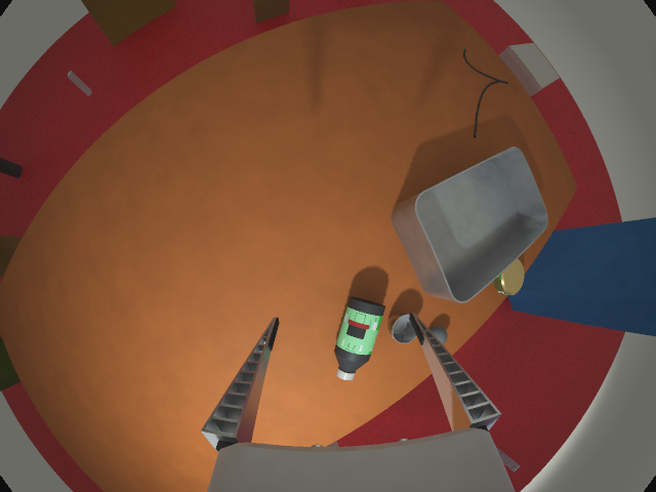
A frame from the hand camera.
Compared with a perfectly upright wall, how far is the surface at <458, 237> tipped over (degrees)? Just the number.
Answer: 90
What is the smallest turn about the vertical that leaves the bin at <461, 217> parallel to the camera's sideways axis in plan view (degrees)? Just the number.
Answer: 27
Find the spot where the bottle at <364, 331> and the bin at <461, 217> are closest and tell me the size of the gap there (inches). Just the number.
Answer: 3
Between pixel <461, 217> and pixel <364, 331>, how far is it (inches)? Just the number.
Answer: 12
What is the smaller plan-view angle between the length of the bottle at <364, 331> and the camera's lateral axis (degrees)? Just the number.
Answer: 74
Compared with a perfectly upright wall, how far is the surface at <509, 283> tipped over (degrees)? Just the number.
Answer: 89
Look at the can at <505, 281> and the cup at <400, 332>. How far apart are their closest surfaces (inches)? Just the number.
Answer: 9
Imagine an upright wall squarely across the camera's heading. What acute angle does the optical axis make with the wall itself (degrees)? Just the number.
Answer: 8
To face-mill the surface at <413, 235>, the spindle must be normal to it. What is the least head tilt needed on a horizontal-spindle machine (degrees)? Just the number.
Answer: 0
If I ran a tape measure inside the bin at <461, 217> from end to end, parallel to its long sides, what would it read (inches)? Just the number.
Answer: 13
